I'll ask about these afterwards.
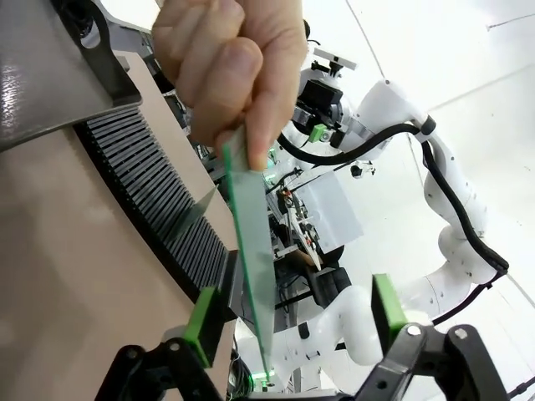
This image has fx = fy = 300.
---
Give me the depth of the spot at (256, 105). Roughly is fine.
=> 148mm
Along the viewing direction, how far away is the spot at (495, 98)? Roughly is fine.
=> 3409mm
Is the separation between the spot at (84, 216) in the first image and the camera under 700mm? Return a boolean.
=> True
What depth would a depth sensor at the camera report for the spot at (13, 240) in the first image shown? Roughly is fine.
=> 208mm
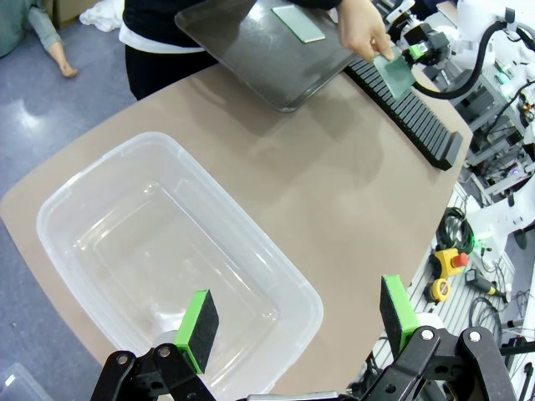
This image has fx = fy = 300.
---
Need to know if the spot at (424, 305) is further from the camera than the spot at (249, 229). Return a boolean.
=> True
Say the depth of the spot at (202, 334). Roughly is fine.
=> 119mm
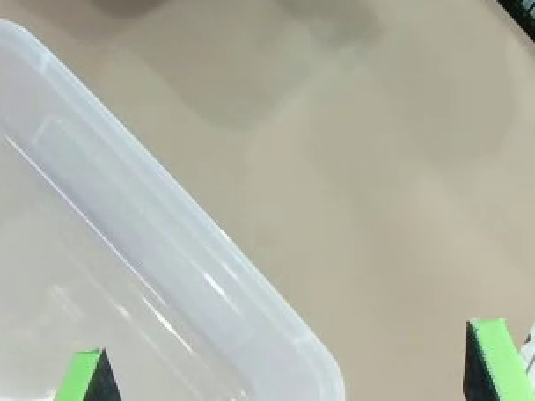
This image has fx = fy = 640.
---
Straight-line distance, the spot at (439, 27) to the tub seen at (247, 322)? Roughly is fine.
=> 435mm
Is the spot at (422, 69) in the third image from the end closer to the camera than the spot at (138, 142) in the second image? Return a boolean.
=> False
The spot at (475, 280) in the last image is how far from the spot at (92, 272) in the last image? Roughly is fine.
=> 347mm
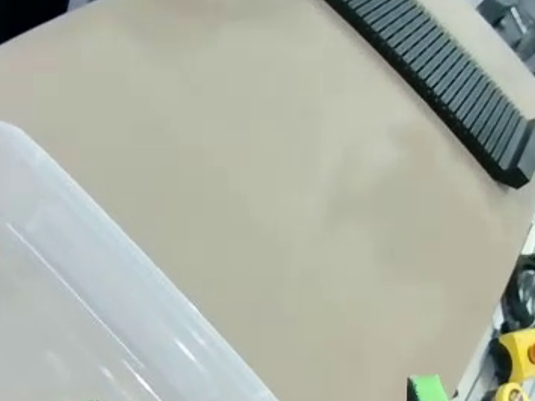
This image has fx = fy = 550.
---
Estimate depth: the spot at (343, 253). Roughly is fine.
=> 576mm
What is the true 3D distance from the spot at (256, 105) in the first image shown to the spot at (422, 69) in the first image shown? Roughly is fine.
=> 4170mm
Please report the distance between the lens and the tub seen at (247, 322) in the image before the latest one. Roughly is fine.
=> 388mm
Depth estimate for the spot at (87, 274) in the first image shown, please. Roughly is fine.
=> 288mm
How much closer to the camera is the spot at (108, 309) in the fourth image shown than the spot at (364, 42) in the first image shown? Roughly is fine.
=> 2808mm
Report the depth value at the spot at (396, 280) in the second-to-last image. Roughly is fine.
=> 535mm
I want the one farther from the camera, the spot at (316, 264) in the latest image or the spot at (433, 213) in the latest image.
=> The spot at (433, 213) in the latest image
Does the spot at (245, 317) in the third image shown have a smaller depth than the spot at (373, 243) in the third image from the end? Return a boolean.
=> True
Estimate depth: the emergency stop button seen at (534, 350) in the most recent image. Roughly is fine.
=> 773mm
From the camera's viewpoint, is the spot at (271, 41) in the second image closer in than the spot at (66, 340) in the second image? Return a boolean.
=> True
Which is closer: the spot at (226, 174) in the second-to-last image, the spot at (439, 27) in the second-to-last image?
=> The spot at (226, 174) in the second-to-last image
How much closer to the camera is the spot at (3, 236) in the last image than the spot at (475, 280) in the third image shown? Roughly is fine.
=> 157mm
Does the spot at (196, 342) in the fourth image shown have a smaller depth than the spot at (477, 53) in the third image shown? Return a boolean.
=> True
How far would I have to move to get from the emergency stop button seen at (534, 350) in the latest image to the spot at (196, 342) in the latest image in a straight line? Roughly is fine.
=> 644mm
